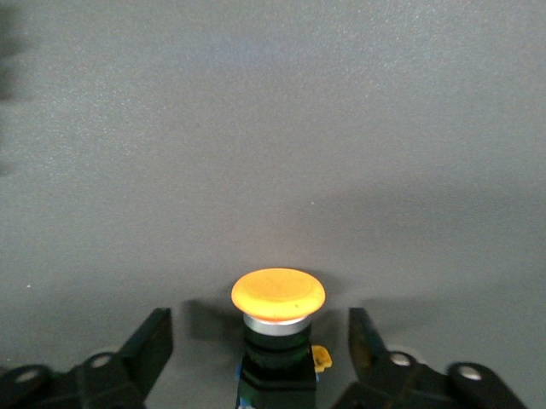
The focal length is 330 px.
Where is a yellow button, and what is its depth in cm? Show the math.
Location: (271, 294)
Edge pixels: (231, 295), (324, 295)
Apparent span = 324 - 231 = 93 px
Real span ≈ 3.9 cm
Distance = focal length × real span / apparent span = 330 × 3.9 / 93 = 13.8 cm
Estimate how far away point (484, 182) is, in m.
0.153
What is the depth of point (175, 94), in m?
0.146
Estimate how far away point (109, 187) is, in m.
0.151
